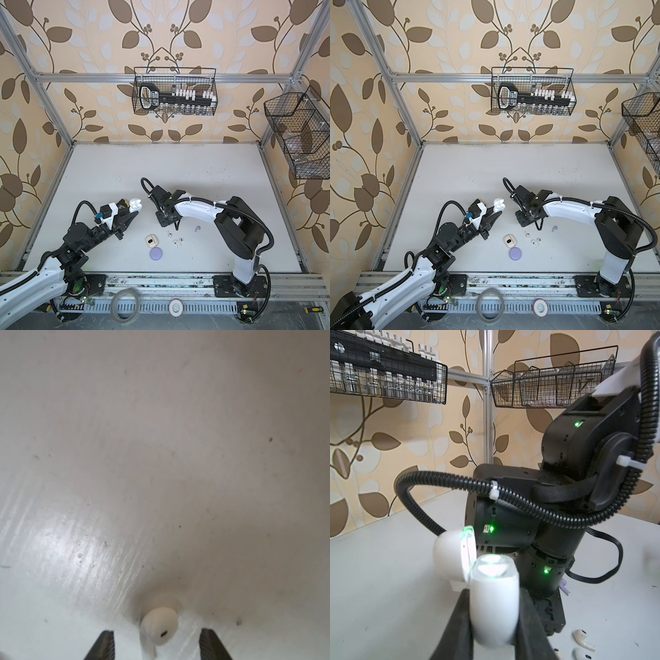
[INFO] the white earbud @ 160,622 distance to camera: 10.6 centimetres
